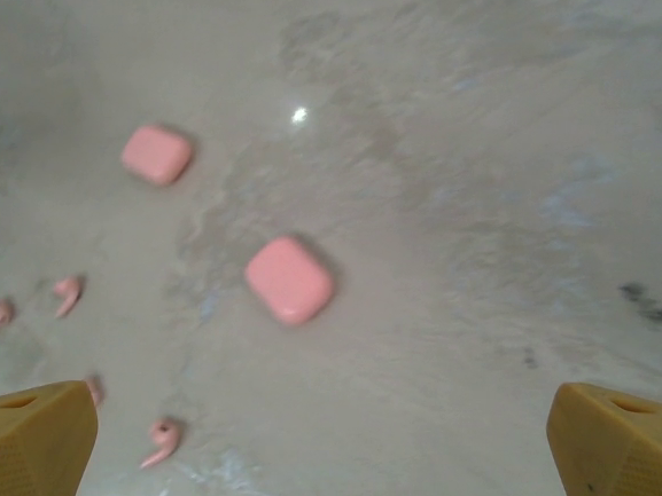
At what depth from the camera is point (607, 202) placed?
0.29 meters

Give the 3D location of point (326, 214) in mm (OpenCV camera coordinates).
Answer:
(-4, -25, 334)

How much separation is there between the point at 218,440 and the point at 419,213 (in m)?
0.20

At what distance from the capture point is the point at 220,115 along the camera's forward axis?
1.297 feet

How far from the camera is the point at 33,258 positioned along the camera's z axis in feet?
1.26

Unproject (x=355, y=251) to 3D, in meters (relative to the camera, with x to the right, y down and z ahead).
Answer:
(0.017, 0.002, 0.318)

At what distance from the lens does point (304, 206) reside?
340 mm

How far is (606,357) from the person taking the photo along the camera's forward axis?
259 mm

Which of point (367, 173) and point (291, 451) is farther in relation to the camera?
point (367, 173)

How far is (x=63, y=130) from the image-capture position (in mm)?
437

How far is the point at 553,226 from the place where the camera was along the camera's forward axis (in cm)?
29.4

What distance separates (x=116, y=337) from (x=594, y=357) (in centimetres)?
32.1

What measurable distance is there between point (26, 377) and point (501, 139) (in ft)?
1.31

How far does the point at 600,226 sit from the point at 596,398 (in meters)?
0.24

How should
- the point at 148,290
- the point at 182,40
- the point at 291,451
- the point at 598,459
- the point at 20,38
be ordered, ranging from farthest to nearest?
the point at 20,38
the point at 182,40
the point at 148,290
the point at 291,451
the point at 598,459

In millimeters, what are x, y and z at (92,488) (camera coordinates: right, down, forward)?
(-159, 161, 297)

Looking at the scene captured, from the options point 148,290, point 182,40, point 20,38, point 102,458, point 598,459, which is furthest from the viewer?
point 20,38

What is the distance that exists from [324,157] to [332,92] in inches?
2.53

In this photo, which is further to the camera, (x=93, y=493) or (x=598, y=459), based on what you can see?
(x=93, y=493)

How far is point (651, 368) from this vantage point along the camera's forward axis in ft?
0.83

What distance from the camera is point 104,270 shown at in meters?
0.36

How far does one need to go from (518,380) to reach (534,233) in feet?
0.31

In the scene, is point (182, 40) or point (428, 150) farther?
point (182, 40)
